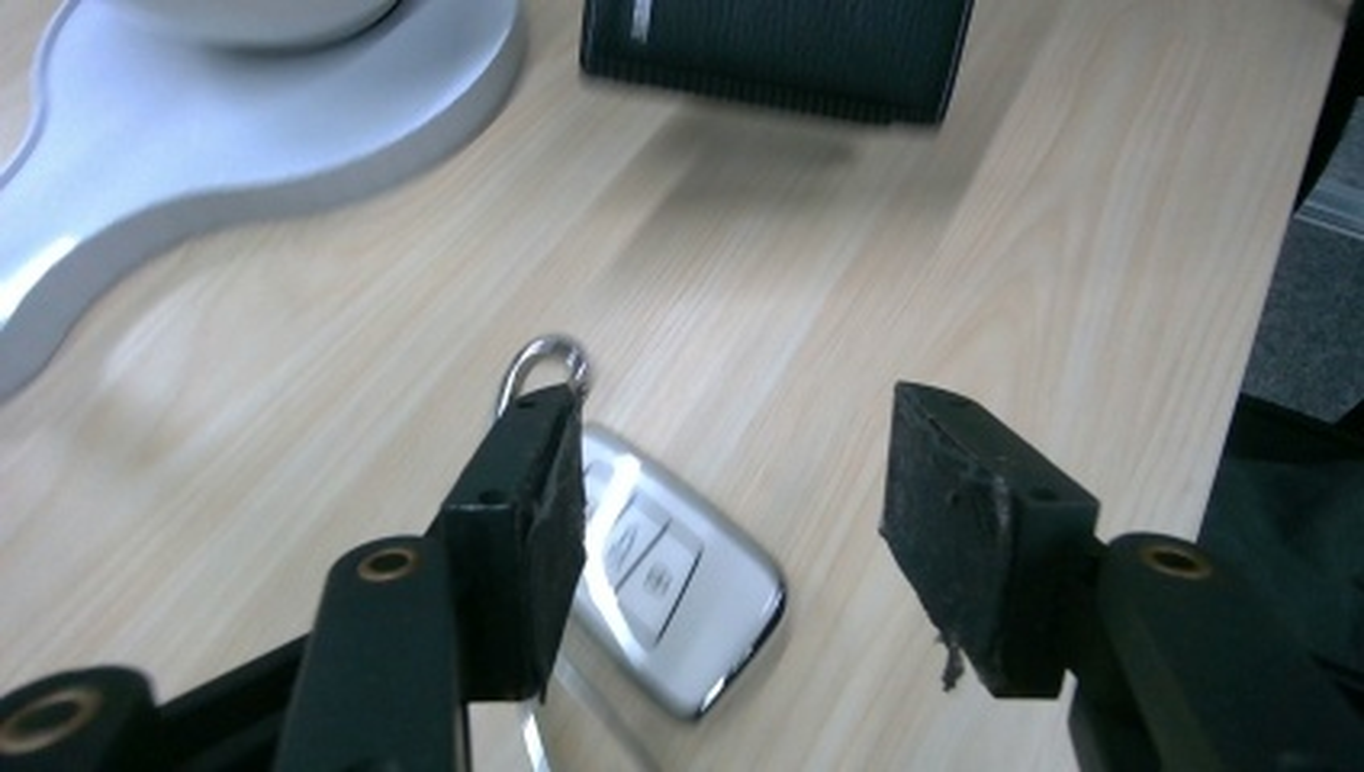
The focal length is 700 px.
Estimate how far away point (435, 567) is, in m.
0.07
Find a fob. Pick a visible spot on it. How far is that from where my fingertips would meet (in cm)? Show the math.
Where the fingertips would meet: at (741, 432), depth: about 11.4 cm
Fob: at (680, 599), depth: about 15.2 cm
Forward = object depth - fingertip depth = 15.2 - 11.4 = 3.8 cm
Right of the fingertips: about -1.0 cm
Down from the fingertips: about 3.9 cm
Total distance = sqrt(forward^2 + right^2 + down^2) = sqrt(3.8^2 + (-1.0)^2 + 3.9^2) = 5.5 cm
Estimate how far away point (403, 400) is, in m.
0.20
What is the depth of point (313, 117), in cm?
22.7
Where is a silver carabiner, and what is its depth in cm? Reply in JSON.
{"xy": [551, 345], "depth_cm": 20.1}
